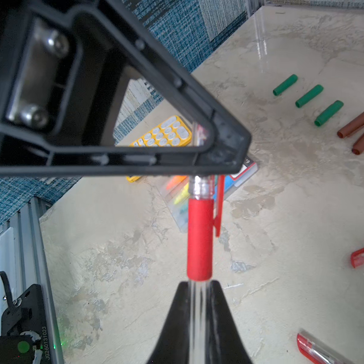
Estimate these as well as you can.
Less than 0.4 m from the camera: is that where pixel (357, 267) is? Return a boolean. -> True
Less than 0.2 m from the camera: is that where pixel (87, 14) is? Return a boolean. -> True
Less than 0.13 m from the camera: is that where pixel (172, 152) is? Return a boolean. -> True
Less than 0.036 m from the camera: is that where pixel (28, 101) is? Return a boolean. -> False
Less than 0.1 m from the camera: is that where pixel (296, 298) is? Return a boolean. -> False
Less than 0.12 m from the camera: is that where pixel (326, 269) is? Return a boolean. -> False
